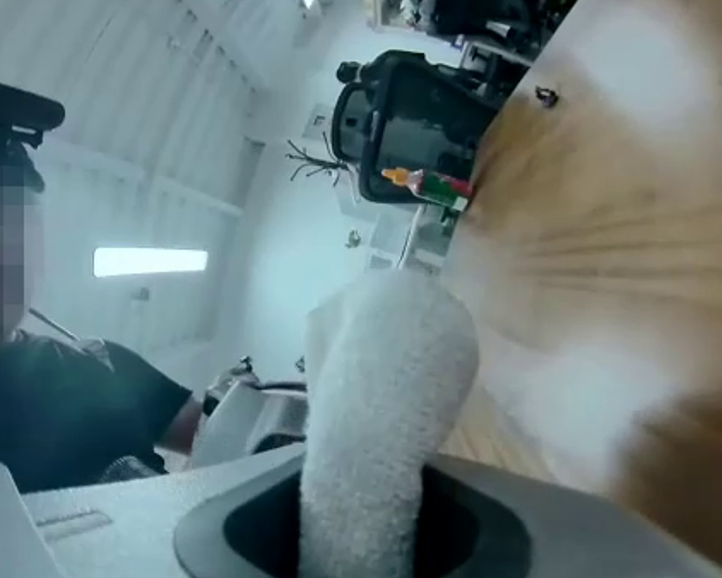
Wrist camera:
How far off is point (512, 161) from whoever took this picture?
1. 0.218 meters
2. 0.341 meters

2

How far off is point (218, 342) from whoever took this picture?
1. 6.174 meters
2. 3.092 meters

2

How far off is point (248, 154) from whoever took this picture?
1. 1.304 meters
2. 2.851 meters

2

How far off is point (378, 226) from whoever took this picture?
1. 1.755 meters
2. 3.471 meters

1

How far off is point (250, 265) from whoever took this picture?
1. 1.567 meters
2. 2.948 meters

2

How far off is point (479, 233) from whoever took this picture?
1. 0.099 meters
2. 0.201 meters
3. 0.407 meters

3

